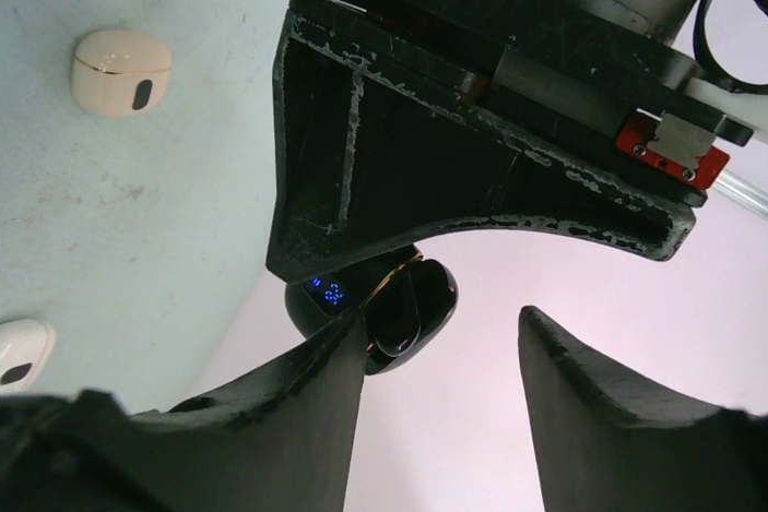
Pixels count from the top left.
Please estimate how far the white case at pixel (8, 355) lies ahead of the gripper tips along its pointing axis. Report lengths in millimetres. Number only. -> 44
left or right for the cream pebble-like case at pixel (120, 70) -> left
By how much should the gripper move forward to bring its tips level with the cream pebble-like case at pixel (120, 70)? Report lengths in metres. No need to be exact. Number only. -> 0.14
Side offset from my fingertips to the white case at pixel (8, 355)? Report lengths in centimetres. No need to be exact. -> 25 left
